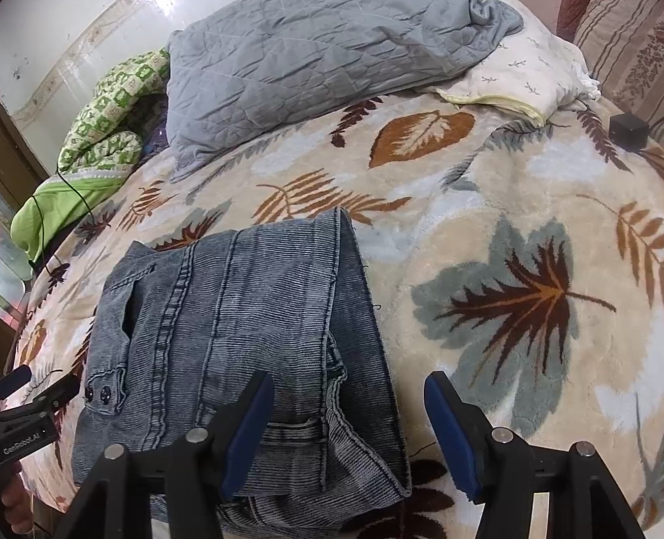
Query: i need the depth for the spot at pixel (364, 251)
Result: 230 mm
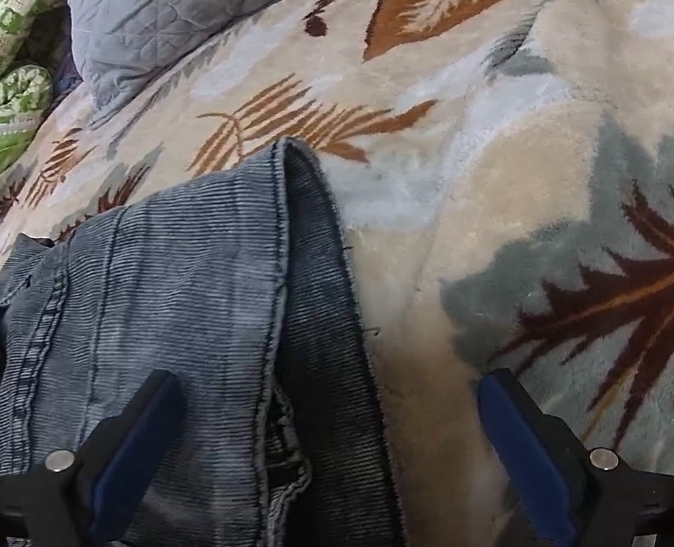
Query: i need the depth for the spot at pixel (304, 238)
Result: 137 mm
